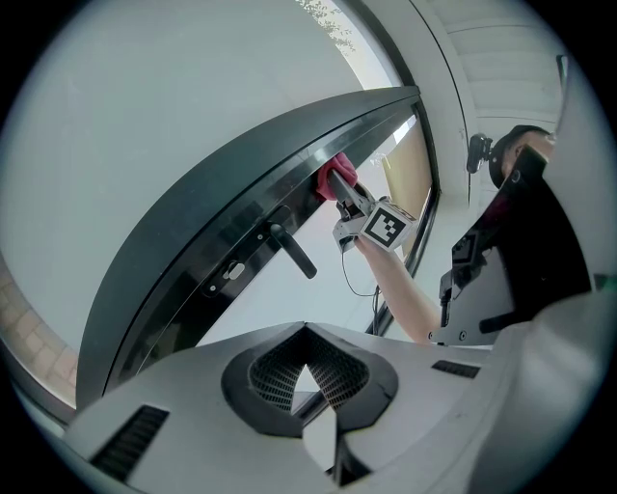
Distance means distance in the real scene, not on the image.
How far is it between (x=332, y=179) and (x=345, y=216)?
8.1 centimetres

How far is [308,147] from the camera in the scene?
0.740 feet

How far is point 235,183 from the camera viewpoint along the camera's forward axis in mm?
174

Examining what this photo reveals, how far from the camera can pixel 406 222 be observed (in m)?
0.20

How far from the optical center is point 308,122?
228mm

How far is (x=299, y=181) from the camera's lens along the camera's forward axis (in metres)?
0.24

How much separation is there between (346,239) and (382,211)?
0.340 feet

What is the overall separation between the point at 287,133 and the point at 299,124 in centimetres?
3.6

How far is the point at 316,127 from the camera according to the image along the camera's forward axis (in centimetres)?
23.3

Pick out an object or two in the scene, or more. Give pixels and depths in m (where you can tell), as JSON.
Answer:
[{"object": "cloth", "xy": [344, 168], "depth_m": 0.275}, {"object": "handle", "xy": [292, 250]}]

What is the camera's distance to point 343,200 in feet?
0.93

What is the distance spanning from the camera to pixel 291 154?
212 millimetres

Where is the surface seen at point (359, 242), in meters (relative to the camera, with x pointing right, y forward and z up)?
(0.105, 0.296, -0.001)

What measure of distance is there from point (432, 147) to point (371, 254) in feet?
4.27

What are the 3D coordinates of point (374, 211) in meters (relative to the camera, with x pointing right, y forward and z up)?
(0.109, 0.228, 0.051)
